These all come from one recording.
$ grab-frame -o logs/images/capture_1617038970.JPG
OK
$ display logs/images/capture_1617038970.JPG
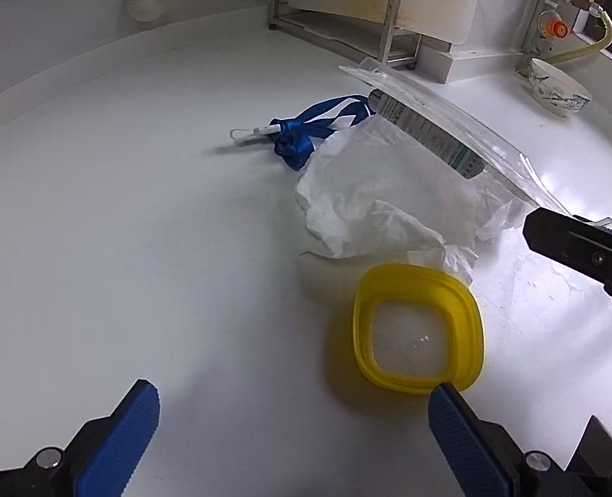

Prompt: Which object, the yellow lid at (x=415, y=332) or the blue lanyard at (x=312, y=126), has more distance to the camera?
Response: The blue lanyard

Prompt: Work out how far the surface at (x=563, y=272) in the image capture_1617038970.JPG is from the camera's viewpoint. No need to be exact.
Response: Around 0.24 meters

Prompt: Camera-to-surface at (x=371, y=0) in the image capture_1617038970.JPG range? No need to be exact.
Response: Around 0.35 meters

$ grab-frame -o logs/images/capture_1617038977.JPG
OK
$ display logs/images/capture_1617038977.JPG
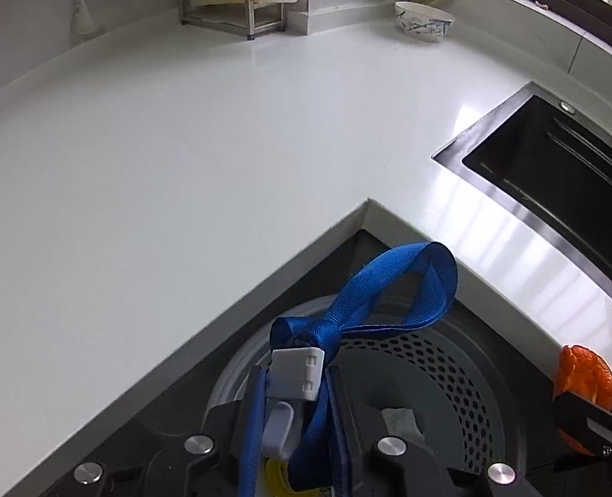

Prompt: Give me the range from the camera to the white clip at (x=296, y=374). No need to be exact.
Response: Around 0.11 meters

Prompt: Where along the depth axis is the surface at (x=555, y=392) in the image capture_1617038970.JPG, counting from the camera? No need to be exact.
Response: Around 0.17 meters

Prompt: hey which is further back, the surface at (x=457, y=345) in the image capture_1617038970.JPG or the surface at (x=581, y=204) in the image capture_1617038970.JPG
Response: The surface at (x=581, y=204) in the image capture_1617038970.JPG

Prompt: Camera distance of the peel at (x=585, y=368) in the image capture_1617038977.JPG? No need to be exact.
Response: Around 0.12 meters

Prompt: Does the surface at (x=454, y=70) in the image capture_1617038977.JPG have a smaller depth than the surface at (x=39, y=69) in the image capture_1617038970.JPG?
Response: No

